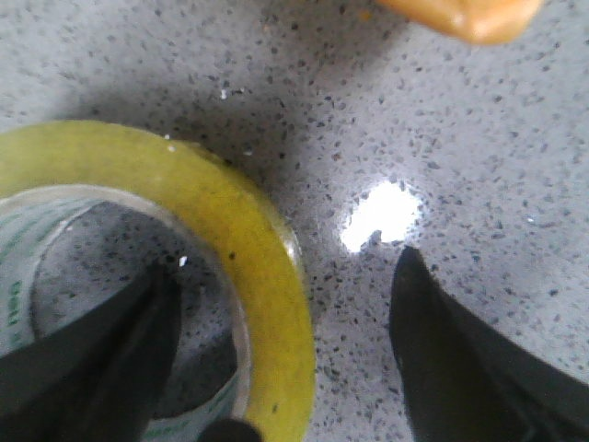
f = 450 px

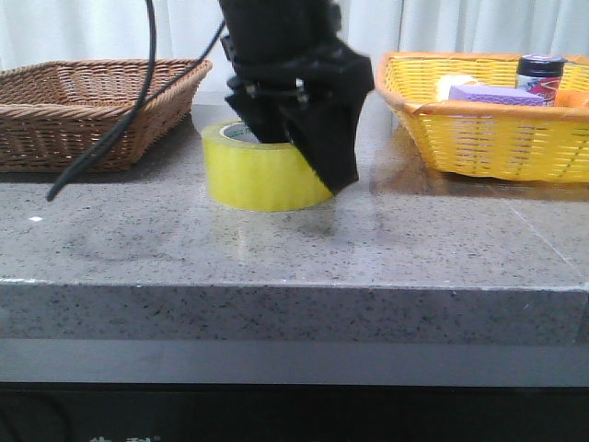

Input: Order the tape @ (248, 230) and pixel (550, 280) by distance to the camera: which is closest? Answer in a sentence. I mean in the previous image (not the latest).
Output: That's the tape @ (248, 230).
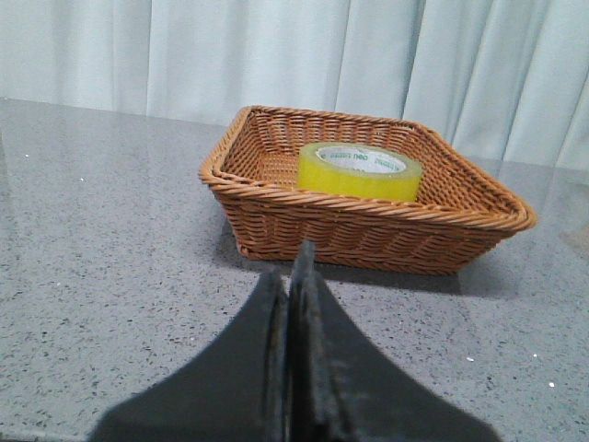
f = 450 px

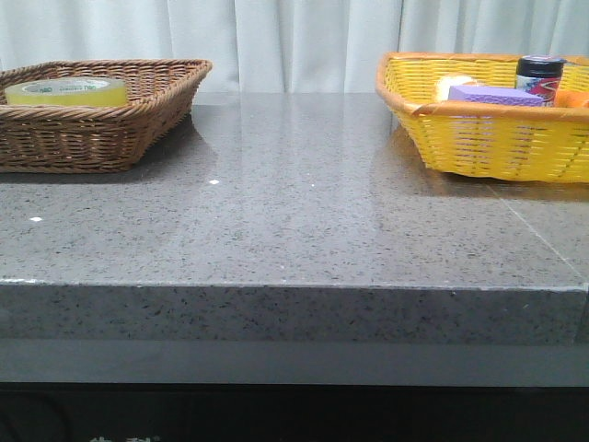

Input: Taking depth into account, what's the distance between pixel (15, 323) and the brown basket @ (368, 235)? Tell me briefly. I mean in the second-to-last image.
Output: About 21.7 cm apart.
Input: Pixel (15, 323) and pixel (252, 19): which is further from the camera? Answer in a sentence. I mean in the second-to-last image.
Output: It's pixel (252, 19).
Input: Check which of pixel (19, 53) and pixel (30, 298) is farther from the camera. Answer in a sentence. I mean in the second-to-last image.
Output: It's pixel (19, 53).
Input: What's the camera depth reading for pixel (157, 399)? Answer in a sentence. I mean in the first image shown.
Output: It's 10.2 cm away.
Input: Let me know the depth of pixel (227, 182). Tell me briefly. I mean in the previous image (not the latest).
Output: 29.5 cm from the camera.
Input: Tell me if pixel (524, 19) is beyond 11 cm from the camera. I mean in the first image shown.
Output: no
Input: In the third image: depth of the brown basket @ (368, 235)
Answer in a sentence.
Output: I'd say 31.4 cm.
